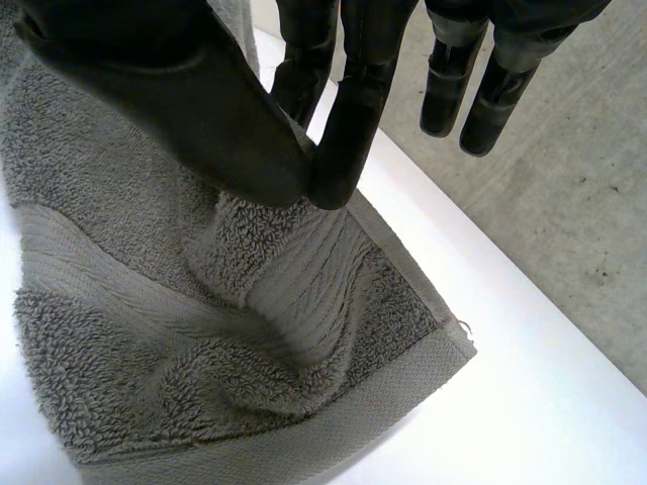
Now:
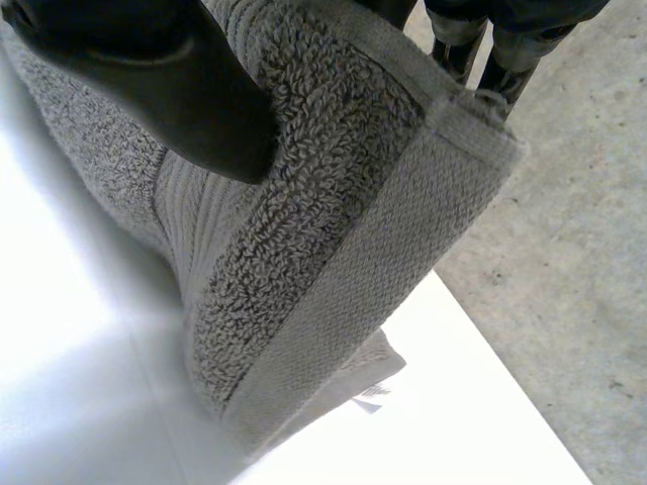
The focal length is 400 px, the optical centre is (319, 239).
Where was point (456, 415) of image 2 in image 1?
[595, 445]
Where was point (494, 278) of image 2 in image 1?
[599, 277]
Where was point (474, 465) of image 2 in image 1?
out of view
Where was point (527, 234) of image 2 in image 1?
[634, 225]
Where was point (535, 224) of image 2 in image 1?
[644, 213]
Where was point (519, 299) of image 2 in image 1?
[633, 299]
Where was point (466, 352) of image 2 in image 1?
[582, 364]
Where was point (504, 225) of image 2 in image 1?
[605, 218]
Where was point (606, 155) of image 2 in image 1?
out of view
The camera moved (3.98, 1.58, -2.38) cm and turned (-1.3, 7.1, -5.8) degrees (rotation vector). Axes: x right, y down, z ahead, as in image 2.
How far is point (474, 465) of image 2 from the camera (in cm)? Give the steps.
In image 1: out of view, so can't triangulate
Depth ≈ 35.9 cm
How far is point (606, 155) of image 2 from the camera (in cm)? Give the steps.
In image 1: out of view, so can't triangulate
Depth ≈ 54.3 cm
